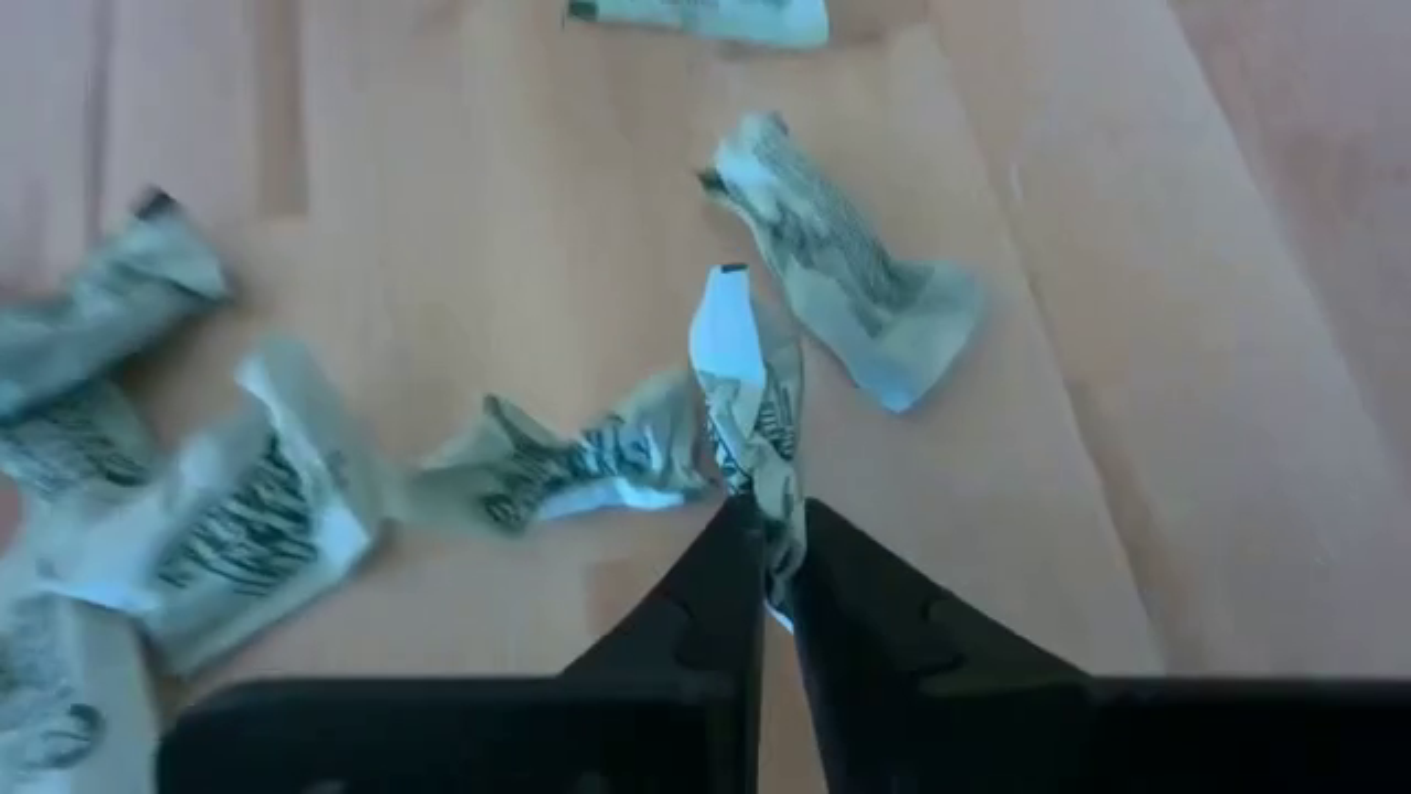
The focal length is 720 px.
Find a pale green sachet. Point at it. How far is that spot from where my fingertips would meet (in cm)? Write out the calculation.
Where the fingertips would meet: at (778, 528), depth ≈ 11.0 cm
Pale green sachet: at (512, 475), depth ≈ 11.0 cm
Ahead = object depth − fingertip depth = 11.0 − 11.0 = 0.0 cm
Right of the fingertips ≈ -4.1 cm
Down from the fingertips ≈ -0.8 cm
Straight-line distance = √(ahead² + right² + down²) = √(0.0² + (-4.1)² + (-0.8)²) = 4.2 cm
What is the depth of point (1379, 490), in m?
0.114
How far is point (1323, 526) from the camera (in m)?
0.113
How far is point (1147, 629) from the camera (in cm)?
11.1
